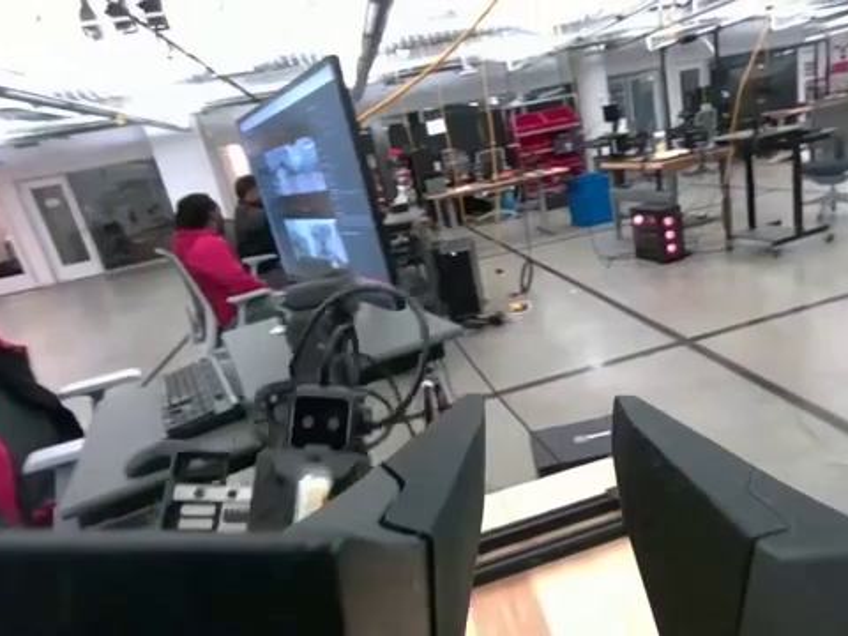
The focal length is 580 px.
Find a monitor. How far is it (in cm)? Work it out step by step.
Pixel: (311, 174)
Edge pixels: (286, 87), (337, 265)
Apparent size = sqrt((337 - 286)**2 + (265 - 87)**2) = 185 px
True size ~ 34.7 cm
Distance = focal length * true size / apparent size = 580 * 34.7 / 185 = 108.8 cm
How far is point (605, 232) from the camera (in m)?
6.61
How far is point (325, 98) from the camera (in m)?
0.93
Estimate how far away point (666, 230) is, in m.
5.11
